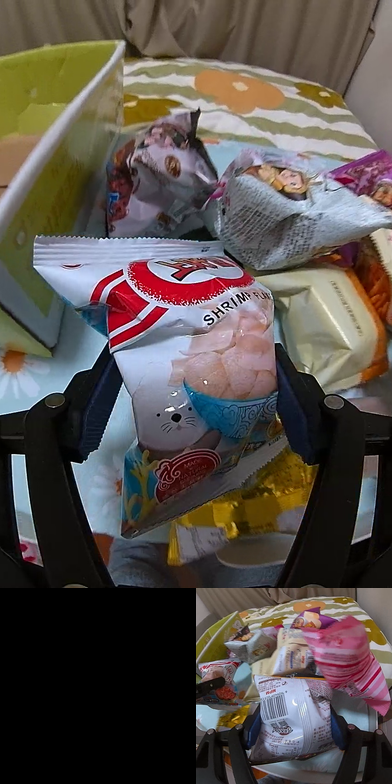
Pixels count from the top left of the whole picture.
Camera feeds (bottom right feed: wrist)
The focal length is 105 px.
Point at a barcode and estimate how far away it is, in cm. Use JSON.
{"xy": [274, 706], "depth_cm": 9.1}
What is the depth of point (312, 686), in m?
0.104
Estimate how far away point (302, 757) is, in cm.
9.0
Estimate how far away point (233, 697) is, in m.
0.168
